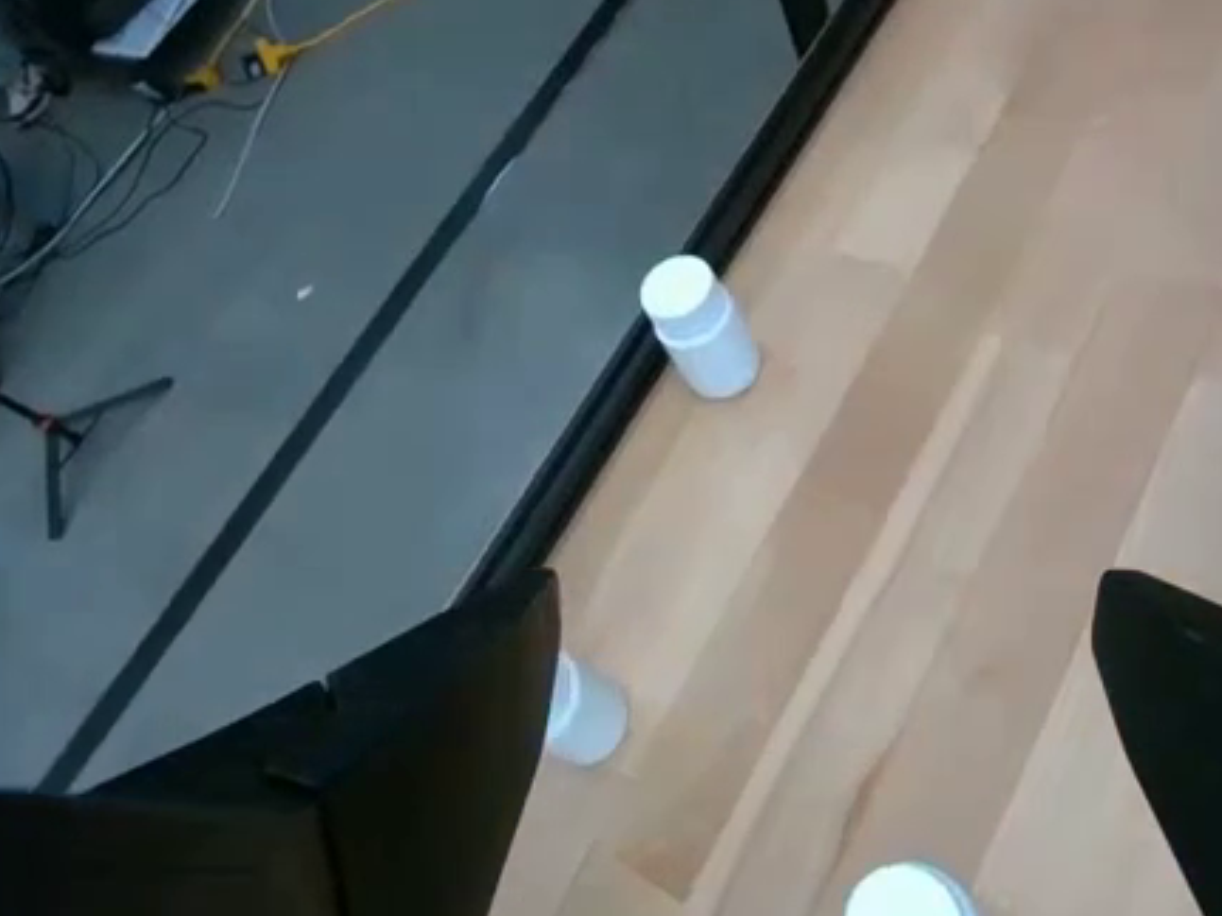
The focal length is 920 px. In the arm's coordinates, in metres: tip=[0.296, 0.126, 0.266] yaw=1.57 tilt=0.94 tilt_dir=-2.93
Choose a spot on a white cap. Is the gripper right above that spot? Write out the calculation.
White cap: pixel (911, 911)
Spot straight below the gripper: (956, 889)
Gap right in the image: about -0.011 m
Gap up in the image: about -0.013 m
Image right, in the arm's axes = (cos(yaw), sin(yaw)) = (cos(1.57), sin(1.57)) = (0.001, 1.000)
Image up, in the arm's axes = (-sin(yaw), cos(yaw)) = (-1.000, 0.001)
Move = gap right * image right + gap up * image up = -0.011 * (0.001, 1.000) + (-0.013) * (-1.000, 0.001) = (0.013, -0.011) m
New position = tip + move = (0.296, 0.126) + (0.013, -0.011) = (0.309, 0.115) m
Distance to move = sqrt(0.013^2 + (-0.011)^2) = 0.017 m
Lined up (within 0.02 m)? 0.017 < 0.02, so yes
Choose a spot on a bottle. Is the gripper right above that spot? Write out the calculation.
Bottle: pixel (690, 304)
Spot straight below the gripper: (956, 889)
Gap right in the image: about -0.082 m
Gap up in the image: about 0.237 m
Image right, in the arm's axes = (cos(yaw), sin(yaw)) = (cos(1.57), sin(1.57)) = (0.001, 1.000)
Image up, in the arm's axes = (-sin(yaw), cos(yaw)) = (-1.000, 0.001)
Move = gap right * image right + gap up * image up = -0.082 * (0.001, 1.000) + 0.237 * (-1.000, 0.001) = (-0.237, -0.082) m
New position = tip + move = (0.296, 0.126) + (-0.237, -0.082) = (0.059, 0.044) m
Distance to move = sqrt((-0.237)^2 + (-0.082)^2) = 0.251 m
Lined up (within 0.02 m)? 0.251 >= 0.02, so no
